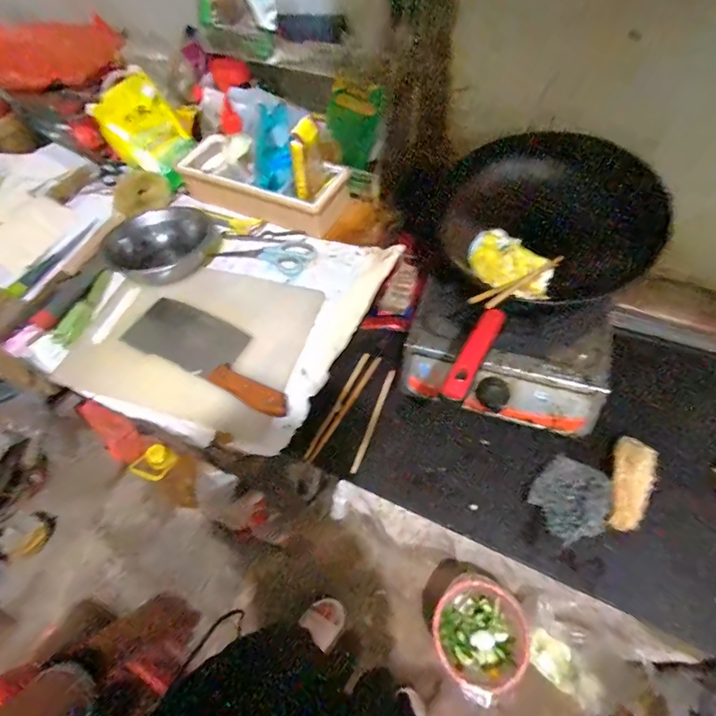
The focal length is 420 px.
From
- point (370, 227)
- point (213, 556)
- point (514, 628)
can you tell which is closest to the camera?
point (370, 227)

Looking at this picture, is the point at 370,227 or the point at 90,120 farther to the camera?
the point at 90,120

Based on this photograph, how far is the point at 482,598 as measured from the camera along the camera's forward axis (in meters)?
1.041

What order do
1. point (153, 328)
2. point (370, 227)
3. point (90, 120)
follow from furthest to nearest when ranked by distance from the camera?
point (90, 120) > point (370, 227) > point (153, 328)

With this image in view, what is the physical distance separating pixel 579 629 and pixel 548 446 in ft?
2.300

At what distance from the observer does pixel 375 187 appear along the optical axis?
2.448ft

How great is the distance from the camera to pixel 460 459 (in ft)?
2.100

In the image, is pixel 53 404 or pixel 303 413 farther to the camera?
pixel 53 404

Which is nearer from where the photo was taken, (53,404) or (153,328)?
(153,328)

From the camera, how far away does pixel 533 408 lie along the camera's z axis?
0.611 m

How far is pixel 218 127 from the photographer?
2.514 feet

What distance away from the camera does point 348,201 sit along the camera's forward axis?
737 millimetres

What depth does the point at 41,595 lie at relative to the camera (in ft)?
4.019

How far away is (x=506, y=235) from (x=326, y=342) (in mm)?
348

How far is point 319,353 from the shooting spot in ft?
2.097

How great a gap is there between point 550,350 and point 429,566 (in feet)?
2.761

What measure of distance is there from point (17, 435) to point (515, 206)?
4.454 feet

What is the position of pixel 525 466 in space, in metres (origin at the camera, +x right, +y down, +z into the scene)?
(0.250, 0.162, 0.625)

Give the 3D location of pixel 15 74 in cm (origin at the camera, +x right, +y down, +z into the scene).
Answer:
(-69.5, -57.6, 84.8)

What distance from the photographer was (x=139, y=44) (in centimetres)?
102.5

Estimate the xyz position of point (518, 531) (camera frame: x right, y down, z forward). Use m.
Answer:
(0.225, 0.242, 0.586)

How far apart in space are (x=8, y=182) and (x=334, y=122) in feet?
2.173

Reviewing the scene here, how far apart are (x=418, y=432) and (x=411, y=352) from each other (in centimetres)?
12.5
